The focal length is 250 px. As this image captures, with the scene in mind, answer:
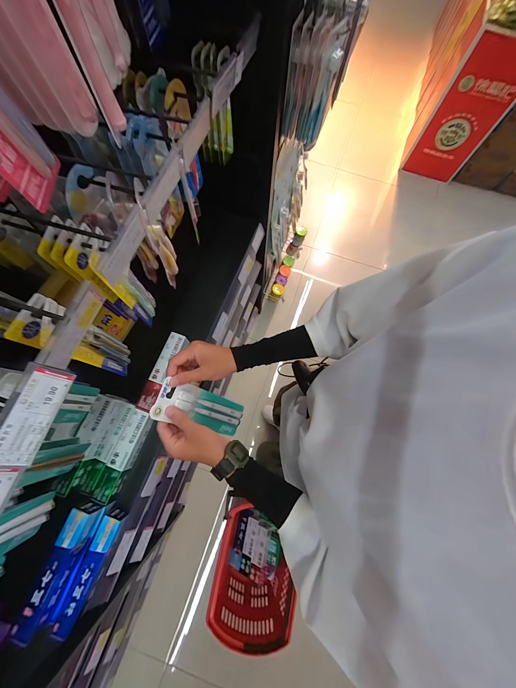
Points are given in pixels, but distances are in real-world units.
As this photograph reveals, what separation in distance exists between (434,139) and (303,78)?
1.97 m

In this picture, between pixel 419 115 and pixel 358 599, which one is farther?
pixel 419 115

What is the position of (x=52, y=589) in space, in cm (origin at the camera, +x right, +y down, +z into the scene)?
(-42.7, 51.0, 52.3)

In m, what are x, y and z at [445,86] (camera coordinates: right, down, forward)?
(1.204, -1.654, 1.619)

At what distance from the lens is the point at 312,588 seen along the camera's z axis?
1.133 ft

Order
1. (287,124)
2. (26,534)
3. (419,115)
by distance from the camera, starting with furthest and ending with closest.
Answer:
(419,115) → (287,124) → (26,534)

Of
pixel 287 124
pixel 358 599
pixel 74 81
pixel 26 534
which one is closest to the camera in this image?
pixel 358 599

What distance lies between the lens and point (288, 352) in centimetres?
47.8

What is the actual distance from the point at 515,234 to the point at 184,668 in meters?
1.90

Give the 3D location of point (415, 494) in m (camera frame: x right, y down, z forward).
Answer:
(0.133, 0.127, 0.213)

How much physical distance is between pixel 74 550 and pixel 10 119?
2.424 ft

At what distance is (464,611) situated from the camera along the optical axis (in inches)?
6.58

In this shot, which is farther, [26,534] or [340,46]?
[340,46]

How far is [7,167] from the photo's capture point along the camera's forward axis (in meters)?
0.25

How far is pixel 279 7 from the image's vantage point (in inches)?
18.24

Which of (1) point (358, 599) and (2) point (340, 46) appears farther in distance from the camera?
(2) point (340, 46)

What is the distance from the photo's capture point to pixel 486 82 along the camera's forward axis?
151.4 centimetres

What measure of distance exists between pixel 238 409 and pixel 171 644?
5.185 feet

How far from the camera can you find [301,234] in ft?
4.71

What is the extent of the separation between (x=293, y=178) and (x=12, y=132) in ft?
3.30

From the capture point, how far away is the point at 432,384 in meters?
0.23

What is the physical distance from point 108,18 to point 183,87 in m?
0.16

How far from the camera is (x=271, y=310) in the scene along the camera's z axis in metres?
2.19
